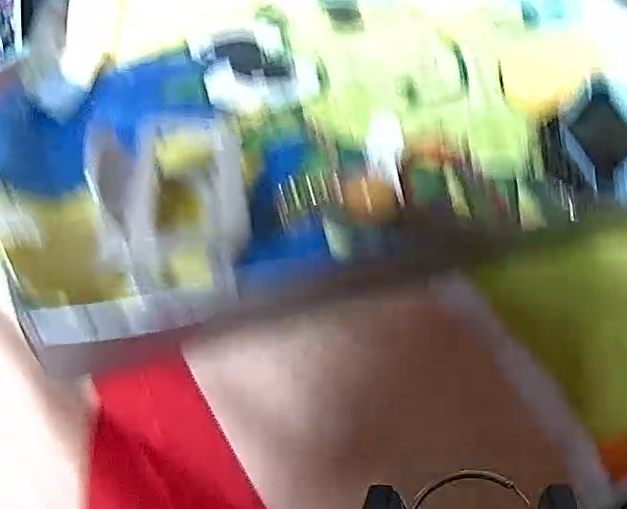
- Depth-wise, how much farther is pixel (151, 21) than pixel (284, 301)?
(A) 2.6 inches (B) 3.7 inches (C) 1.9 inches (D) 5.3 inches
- D
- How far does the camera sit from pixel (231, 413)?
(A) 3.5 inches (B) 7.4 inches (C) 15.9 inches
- B
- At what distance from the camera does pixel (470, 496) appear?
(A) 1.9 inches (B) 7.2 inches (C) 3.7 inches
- B
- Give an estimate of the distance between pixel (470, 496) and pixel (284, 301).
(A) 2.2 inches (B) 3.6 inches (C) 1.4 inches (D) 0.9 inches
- B
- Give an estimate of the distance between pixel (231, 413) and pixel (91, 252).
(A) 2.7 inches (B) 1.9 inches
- A
